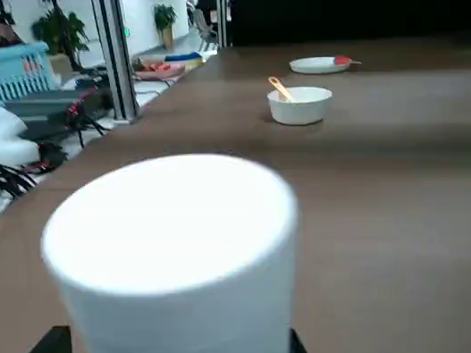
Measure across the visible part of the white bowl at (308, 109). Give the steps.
Real size ≈ 10.4 cm
Edge pixels: (270, 105), (327, 105)
Size in pixels = 327 - 270 = 57 px
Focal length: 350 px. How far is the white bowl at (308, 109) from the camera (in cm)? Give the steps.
Depth = focal length * real size / size in pixels = 350 * 10.4 / 57 = 63.9 cm
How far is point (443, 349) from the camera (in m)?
0.233
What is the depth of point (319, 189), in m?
0.439
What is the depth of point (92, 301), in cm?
6.9
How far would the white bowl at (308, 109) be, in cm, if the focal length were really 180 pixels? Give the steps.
Depth = focal length * real size / size in pixels = 180 * 10.4 / 57 = 32.8 cm
